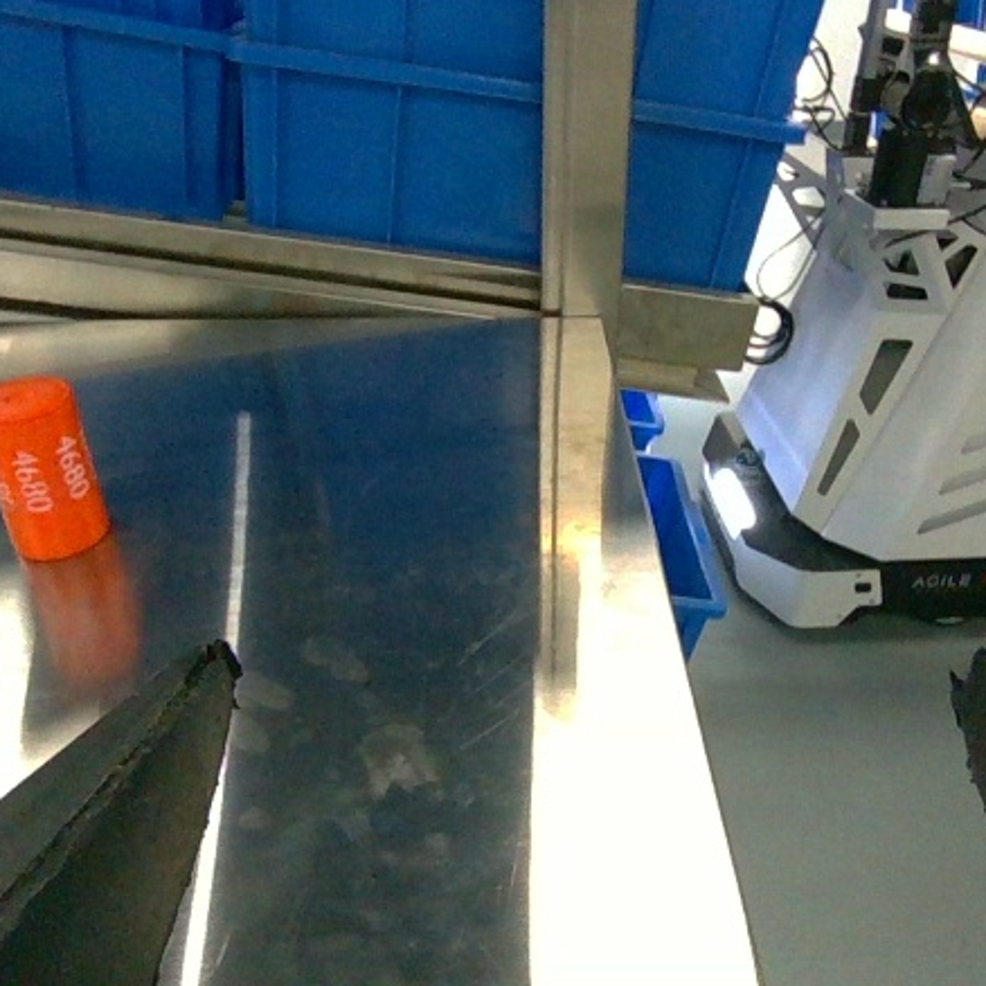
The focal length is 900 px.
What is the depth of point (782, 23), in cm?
70.7
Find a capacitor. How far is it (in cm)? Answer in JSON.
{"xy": [37, 471], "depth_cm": 43.4}
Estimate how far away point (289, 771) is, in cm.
34.3
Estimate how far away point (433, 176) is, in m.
0.77
